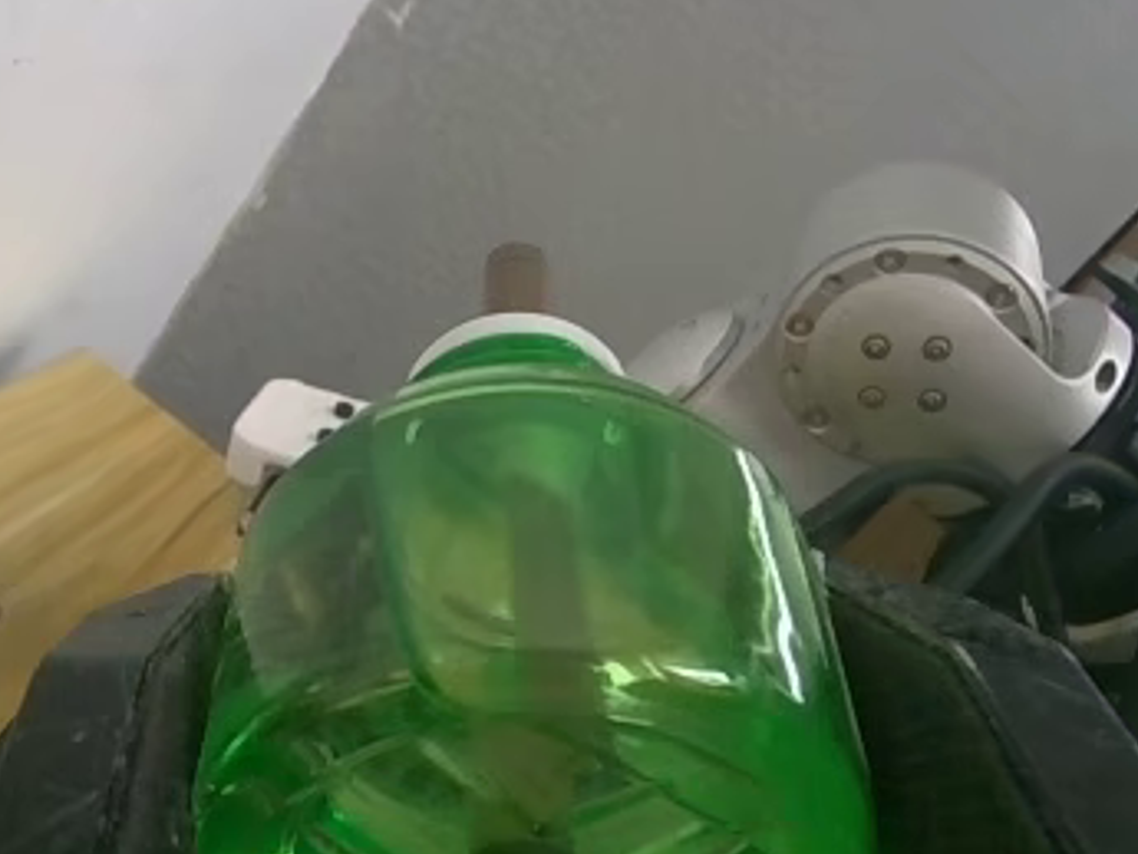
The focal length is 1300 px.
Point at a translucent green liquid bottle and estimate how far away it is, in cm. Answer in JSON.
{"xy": [529, 786], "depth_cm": 7.8}
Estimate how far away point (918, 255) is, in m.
0.26
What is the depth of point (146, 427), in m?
0.55
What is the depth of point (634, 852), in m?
0.08
